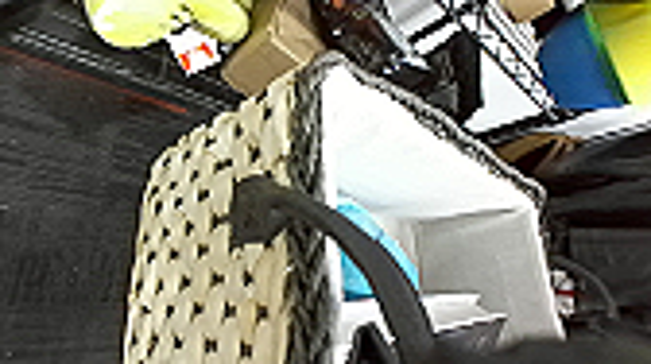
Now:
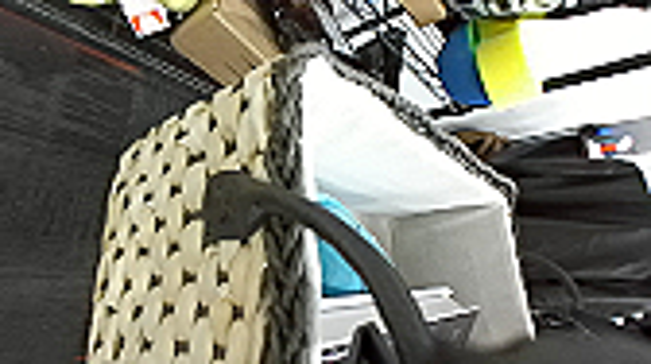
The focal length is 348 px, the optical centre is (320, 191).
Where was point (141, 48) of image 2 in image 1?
[191, 87]
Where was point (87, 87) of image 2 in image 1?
[135, 133]
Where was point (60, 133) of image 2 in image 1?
[112, 189]
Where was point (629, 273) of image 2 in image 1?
out of view
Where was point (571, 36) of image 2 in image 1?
out of view
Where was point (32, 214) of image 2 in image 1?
[90, 280]
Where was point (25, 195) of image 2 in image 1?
[81, 260]
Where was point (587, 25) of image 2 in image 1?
out of view
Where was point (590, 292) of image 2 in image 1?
out of view
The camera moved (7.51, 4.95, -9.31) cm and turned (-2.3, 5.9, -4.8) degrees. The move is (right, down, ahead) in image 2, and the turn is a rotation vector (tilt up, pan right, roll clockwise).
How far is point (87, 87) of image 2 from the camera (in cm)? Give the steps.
Match in image 1: (135, 133)
Lens distortion: small
Without the rotation = (135, 133) rotated by (2.3, -5.9, 4.8) degrees = (91, 96)
Parallax in y = 96 - 87 = 9 px, too small to triangulate
Depth ≈ 72.8 cm
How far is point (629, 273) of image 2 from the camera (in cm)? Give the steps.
Match in image 1: out of view, so can't triangulate
Depth ≈ 109.2 cm
